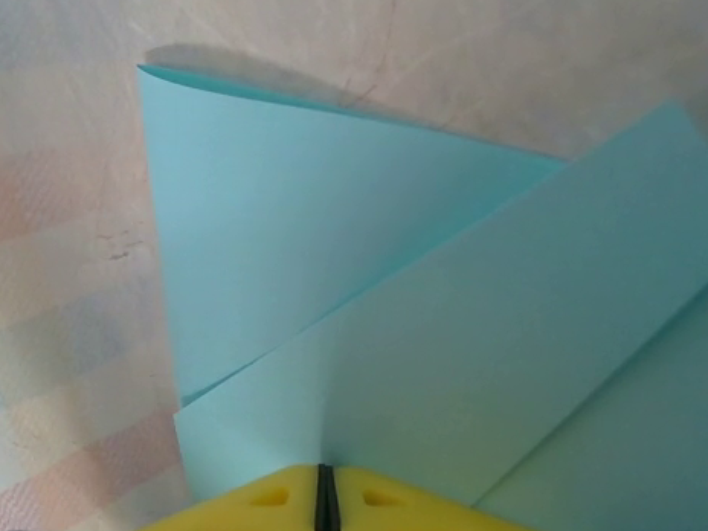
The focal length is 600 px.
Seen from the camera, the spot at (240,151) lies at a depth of 8.2 cm.
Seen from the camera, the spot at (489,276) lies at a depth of 6.2 cm.
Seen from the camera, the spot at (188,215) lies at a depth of 9.7 cm.
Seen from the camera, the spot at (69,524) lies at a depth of 23.9 cm.
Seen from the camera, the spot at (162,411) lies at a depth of 13.2 cm.
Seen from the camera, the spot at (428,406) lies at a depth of 7.4 cm.
